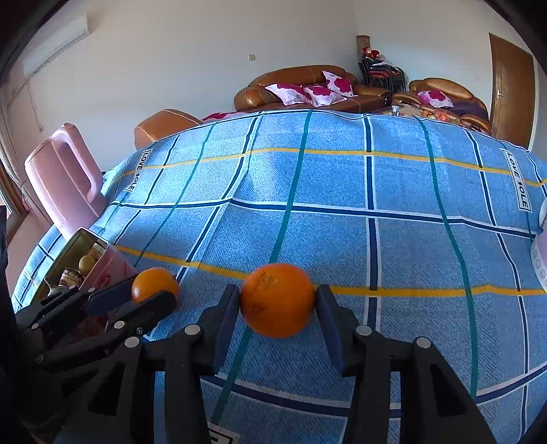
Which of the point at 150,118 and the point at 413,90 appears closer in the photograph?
the point at 150,118

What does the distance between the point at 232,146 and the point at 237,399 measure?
28.2cm

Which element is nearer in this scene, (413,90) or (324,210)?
(324,210)

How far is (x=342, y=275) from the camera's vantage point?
14.2 cm

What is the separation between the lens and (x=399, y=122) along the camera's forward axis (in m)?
0.201

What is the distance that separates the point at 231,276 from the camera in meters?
0.160

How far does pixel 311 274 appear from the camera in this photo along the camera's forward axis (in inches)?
5.86

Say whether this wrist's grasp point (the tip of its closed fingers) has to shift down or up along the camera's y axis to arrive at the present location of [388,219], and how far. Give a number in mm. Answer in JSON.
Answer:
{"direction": "up", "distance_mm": 50}

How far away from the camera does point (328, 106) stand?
185.8 cm

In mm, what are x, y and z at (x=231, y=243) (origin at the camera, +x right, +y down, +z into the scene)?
(-39, 7, 182)

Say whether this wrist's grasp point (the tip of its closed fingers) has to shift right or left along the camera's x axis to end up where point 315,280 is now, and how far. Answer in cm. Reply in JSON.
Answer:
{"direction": "right", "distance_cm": 2.7}

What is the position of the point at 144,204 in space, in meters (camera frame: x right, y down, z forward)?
(-0.204, -0.048, 0.278)

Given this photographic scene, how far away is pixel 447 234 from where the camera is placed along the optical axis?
14.0 centimetres

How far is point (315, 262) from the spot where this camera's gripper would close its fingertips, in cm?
4.1

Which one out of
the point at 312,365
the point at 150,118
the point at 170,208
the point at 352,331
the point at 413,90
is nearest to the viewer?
the point at 352,331

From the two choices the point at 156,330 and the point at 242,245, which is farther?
the point at 242,245

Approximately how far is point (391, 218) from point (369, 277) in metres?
0.066

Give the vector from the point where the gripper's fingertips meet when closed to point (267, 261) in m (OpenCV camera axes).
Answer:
(-0.008, -0.016, 0.034)

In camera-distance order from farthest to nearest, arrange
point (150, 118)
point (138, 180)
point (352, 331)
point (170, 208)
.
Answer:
point (150, 118)
point (138, 180)
point (170, 208)
point (352, 331)

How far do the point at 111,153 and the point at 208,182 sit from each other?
2.171 meters

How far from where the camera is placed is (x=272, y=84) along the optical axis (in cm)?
193.7

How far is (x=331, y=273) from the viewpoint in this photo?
0.146m

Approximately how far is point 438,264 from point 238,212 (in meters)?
0.185

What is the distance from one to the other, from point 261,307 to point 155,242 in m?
0.171

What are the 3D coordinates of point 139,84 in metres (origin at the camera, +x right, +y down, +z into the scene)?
(-1.357, -1.502, 1.347)

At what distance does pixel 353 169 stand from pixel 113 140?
2309mm

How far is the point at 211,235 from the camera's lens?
0.635ft
